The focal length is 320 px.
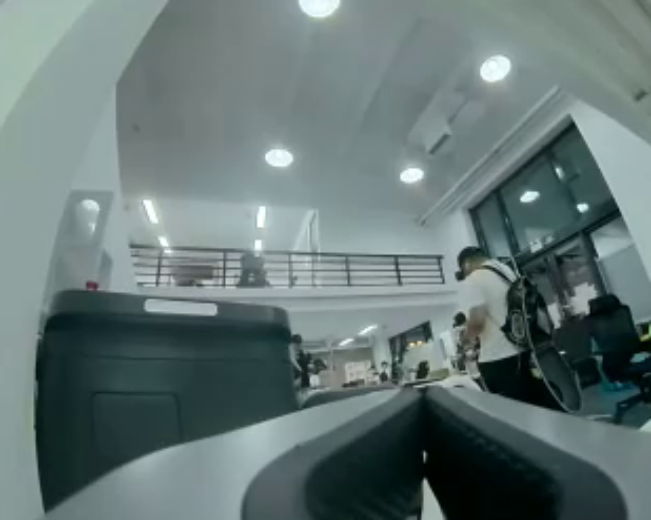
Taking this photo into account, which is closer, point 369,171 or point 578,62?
point 578,62

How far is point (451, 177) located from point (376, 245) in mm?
2241

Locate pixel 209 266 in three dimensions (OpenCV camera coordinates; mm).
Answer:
(-2123, 126, 5947)

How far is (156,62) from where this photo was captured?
398.4 cm

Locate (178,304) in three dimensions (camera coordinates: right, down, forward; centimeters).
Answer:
(-26.1, 7.8, 56.7)

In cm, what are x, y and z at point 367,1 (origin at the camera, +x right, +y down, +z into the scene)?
(32.8, -317.3, 319.4)

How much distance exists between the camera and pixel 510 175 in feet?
18.473

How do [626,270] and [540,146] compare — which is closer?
[626,270]

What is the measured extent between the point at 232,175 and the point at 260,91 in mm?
1932

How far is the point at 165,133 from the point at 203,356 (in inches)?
218.82

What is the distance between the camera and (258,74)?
4.268 meters

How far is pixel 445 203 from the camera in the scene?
6.696m

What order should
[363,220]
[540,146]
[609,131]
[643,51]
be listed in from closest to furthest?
[643,51] < [609,131] < [540,146] < [363,220]

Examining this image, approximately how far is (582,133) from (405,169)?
11.189 ft

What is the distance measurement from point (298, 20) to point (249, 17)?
2.019 feet

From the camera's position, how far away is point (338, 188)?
658.3 centimetres

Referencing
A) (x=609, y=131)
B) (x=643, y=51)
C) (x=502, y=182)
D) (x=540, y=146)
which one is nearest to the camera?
(x=643, y=51)

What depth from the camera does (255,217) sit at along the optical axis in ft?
21.328

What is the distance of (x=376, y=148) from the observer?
5.561m

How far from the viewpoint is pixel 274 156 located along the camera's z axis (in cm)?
563.4

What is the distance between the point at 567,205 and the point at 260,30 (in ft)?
18.351

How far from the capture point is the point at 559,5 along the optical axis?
1162 mm

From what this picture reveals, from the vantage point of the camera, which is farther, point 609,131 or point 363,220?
point 363,220
